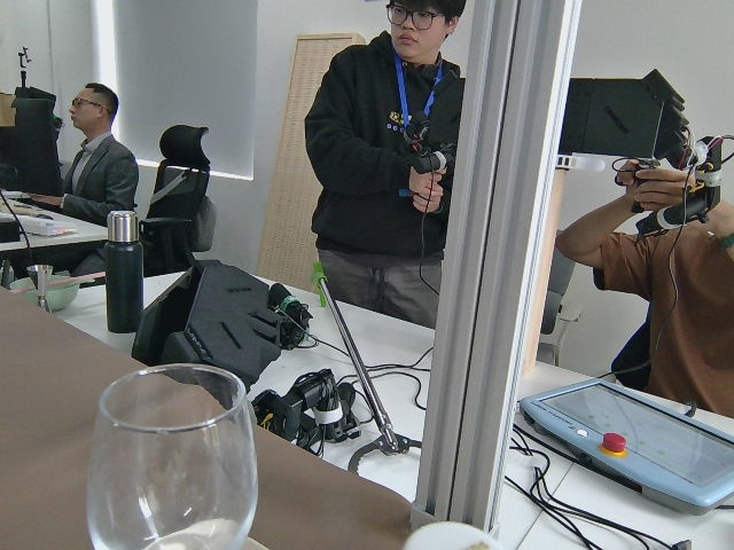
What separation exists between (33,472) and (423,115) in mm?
1094

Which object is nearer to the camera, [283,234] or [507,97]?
[507,97]

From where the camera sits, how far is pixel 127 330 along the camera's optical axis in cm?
108.7

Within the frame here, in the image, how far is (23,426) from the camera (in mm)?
551

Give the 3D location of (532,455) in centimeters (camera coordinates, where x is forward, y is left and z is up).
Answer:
(76.7, -23.8, -26.4)

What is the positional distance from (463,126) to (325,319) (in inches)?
37.15

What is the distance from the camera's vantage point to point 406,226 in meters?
1.343

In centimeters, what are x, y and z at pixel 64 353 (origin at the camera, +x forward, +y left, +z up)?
(73.1, 41.9, -11.1)

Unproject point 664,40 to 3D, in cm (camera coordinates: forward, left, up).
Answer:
(201.2, -112.8, 88.7)

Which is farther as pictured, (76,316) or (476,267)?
(76,316)

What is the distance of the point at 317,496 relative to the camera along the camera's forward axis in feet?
1.576

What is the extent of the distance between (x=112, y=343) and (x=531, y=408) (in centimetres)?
77.9

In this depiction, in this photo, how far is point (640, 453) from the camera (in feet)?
2.404

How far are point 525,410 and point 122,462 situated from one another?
28.87 inches

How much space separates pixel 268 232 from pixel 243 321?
2.113 metres

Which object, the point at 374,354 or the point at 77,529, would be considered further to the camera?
the point at 374,354

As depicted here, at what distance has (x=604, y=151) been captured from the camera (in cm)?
86.1

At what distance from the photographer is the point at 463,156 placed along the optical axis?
36.2cm

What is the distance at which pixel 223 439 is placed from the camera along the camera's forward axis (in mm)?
226

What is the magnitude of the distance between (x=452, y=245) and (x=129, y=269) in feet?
2.845

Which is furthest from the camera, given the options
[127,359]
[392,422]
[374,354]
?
[374,354]

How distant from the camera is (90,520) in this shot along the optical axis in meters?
0.232

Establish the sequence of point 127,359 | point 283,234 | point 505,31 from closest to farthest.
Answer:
point 505,31
point 127,359
point 283,234
